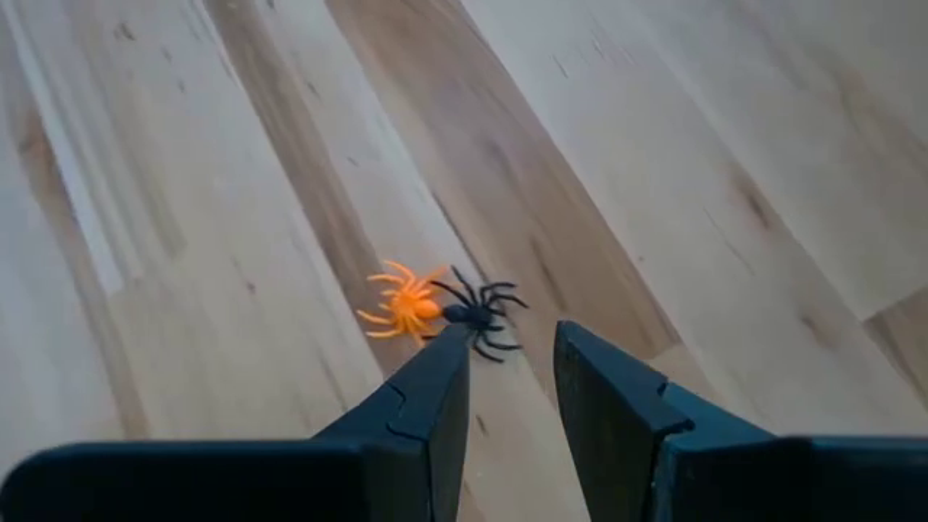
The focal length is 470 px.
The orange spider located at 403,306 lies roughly 5.9 cm from the fingertips.
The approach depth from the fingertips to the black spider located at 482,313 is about 4.2 cm.
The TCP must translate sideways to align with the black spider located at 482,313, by 0.8 cm left.
